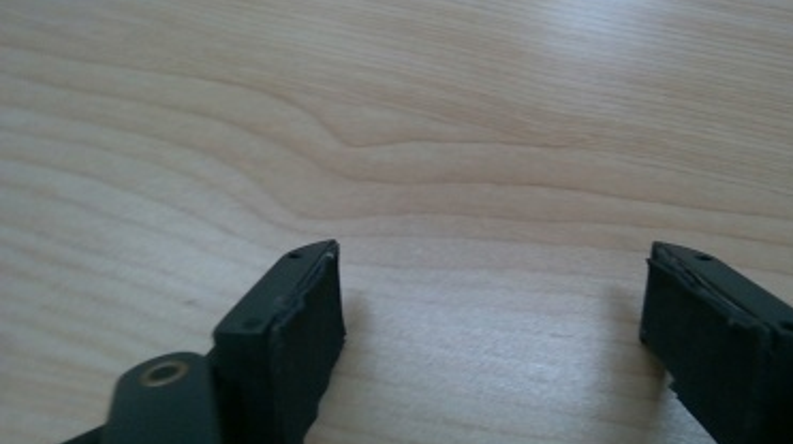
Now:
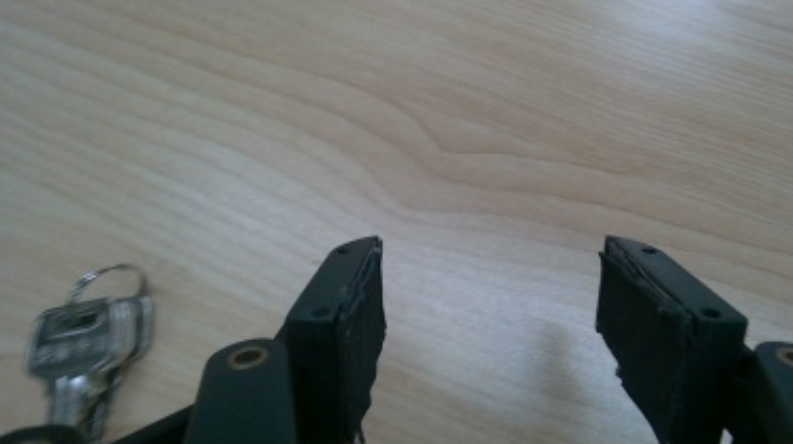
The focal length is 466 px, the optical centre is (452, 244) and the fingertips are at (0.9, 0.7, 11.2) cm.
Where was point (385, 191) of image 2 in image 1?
[276, 201]
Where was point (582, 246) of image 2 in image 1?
[527, 238]
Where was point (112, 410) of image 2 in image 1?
out of view
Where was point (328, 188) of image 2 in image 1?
[202, 207]
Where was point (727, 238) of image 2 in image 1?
[695, 206]
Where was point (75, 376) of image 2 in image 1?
out of view
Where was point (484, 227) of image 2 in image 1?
[403, 230]
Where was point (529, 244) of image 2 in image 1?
[461, 244]
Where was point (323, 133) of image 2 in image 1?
[195, 142]
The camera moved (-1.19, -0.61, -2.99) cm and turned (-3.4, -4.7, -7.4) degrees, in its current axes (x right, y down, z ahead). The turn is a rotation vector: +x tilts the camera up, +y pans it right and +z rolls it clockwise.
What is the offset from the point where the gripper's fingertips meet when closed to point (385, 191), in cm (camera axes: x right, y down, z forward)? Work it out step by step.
Same point in image 1: (276, 201)
Lens distortion: small
With the camera's turn undone = (276, 201) rotated by (3.4, 4.7, 7.4) degrees = (326, 155)
Parallax in x = 326 - 385 = -59 px
Pixels from centre = 326 - 452 = -126 px
Depth = (focal length * move right - pixels from centre * move ahead) / parallax = (466 * (-1.19) - (-126) * (-2.99)) / (-59) = (-554.54 - 376.74) / (-59) = -931.28 / (-59) = 15.8 cm
Right of the camera = (x - centre x) * depth / focal length = (385 - 452) * 15.8 / 466 = -2.3 cm
Down from the camera = (y - centre y) * depth / focal length = (191 - 244) * 15.8 / 466 = -1.8 cm
From the fingertips = (right, down, depth) - fingertips = (-2.3, -1.8, 15.8) - (0.9, 0.7, 11.2) = (-3.2, -2.5, 4.6) cm
Between the fingers? no
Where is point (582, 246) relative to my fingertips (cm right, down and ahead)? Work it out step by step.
Same point in image 1: (527, 238)
Lens distortion: small
With the camera's turn undone = (527, 238) rotated by (3.4, 4.7, 7.4) degrees = (569, 222)
Parallax in y = 222 - 246 = -24 px
Pixels from centre = 222 - 244 = -22 px
Depth = (focal length * move down - pixels from centre * move ahead) / parallax = (466 * (-0.61) - (-22) * (-2.99)) / (-24) = (-284.26 - 65.78) / (-24) = -350.04 / (-24) = 14.6 cm
Right of the camera = (x - centre x) * depth / focal length = (582 - 452) * 14.6 / 466 = 4.1 cm
Down from the camera = (y - centre y) * depth / focal length = (246 - 244) * 14.6 / 466 = 0.1 cm
From the fingertips = (right, down, depth) - fingertips = (4.1, 0.1, 14.6) - (0.9, 0.7, 11.2) = (3.2, -0.6, 3.4) cm
Between the fingers? no
